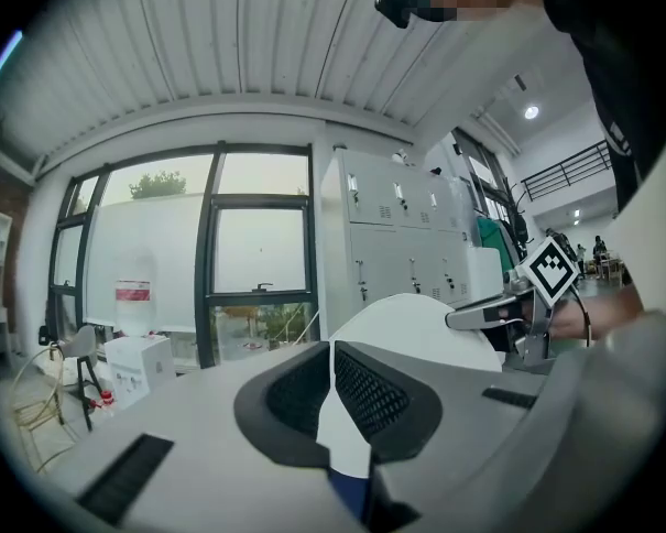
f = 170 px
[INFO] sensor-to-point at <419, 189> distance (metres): 0.95
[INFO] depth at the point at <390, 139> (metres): 1.63
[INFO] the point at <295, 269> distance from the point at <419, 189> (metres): 1.14
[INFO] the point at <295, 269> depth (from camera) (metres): 1.43
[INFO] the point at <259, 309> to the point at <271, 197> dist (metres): 1.01
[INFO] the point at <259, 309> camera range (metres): 1.35
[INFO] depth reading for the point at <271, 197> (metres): 1.40
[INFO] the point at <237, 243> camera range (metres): 1.31
